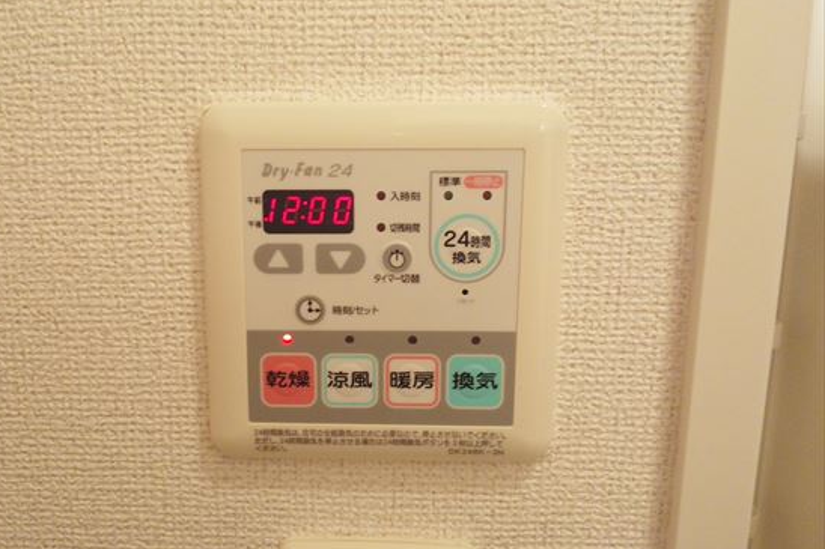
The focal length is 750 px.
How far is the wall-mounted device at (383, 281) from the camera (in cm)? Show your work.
Opposite edges: (202, 277), (558, 277)
Real size ≈ 11.5 cm
Size in pixels = 558 - 202 = 356 px
Depth = focal length * real size / size in pixels = 750 * 11.5 / 356 = 24.2 cm
